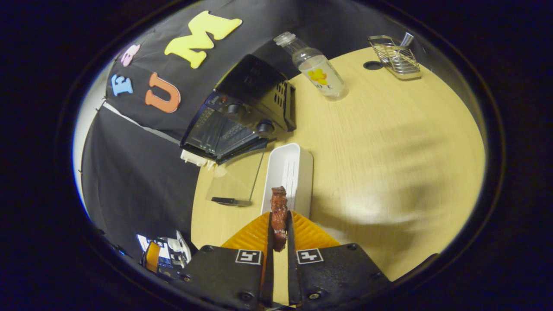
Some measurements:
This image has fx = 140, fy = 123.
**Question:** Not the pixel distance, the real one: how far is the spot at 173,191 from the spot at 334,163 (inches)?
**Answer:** 49.0 inches.

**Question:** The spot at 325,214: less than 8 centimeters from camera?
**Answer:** Nope.

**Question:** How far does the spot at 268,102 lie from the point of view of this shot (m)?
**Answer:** 0.258 meters.

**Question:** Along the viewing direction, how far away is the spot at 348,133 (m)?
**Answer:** 0.217 meters.

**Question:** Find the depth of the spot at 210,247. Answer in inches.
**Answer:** 2.4 inches.

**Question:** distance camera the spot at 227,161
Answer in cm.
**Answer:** 52.3 centimeters.

